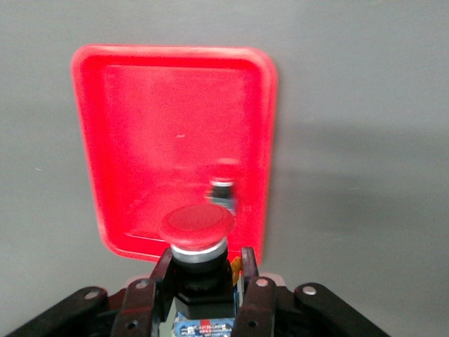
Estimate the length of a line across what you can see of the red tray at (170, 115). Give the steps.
Physical size ≈ 26.8 cm
Opposite edges: (86, 152), (270, 155)
Size in the image = √((270 - 86)² + (155 - 152)²) = 184 px
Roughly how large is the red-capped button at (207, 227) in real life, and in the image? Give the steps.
Physical size ≈ 3.7 cm
Opposite edges: (161, 227), (233, 227)
Size in the image = 233 - 161 = 72 px
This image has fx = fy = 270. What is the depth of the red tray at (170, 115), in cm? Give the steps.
Distance = focal length · physical size / size in the image = 270 · 26.8 / 184 = 39.3 cm
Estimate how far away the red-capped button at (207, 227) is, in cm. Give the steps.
Distance = focal length · physical size / size in the image = 270 · 3.7 / 72 = 13.9 cm
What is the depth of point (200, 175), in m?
0.411
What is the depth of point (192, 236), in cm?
13.2
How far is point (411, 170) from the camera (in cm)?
35.2
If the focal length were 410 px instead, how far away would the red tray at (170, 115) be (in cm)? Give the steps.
Distance = focal length · physical size / size in the image = 410 · 26.8 / 184 = 59.7 cm
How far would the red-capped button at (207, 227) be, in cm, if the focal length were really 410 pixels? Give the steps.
Distance = focal length · physical size / size in the image = 410 · 3.7 / 72 = 21.1 cm
